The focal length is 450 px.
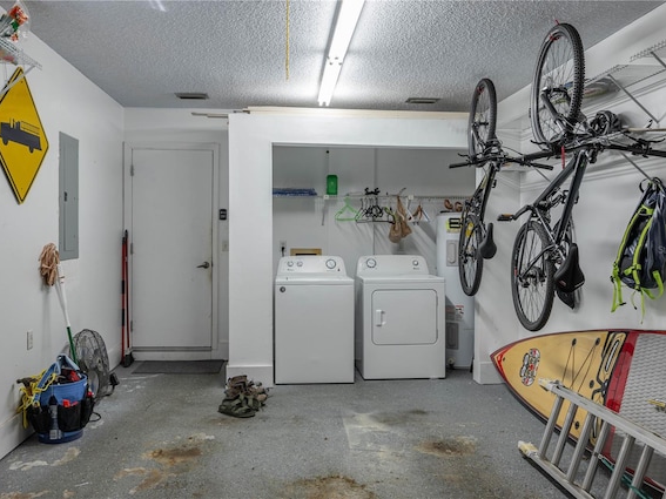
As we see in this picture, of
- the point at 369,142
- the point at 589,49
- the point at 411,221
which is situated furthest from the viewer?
the point at 411,221

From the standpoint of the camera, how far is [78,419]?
2.70 metres

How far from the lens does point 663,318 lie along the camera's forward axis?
98.5 inches

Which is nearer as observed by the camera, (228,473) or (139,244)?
(228,473)

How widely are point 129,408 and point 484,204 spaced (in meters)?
3.01

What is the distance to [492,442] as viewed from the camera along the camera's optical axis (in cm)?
281

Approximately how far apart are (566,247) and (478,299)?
1206 millimetres

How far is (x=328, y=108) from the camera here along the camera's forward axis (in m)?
4.21

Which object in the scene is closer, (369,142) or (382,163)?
(369,142)

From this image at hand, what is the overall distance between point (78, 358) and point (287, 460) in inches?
66.4

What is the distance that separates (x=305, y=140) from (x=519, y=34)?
179cm

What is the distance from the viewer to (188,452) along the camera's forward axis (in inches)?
102

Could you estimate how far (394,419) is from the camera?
3.13m

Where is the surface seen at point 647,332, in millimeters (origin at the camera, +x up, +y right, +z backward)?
(-424, 1599, -2327)

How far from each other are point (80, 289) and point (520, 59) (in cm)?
370

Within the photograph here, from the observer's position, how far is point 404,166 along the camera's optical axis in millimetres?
4966

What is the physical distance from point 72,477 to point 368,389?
2.20m

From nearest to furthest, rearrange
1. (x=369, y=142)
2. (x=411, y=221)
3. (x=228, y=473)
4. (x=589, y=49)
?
(x=228, y=473) < (x=589, y=49) < (x=369, y=142) < (x=411, y=221)

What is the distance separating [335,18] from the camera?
2.55 meters

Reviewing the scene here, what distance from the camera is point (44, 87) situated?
291 cm

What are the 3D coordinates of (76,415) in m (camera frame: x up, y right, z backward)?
(-1.00, -1.54, -2.69)

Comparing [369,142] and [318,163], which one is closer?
[369,142]

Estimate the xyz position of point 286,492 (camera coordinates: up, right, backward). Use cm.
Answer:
(-119, -23, -220)
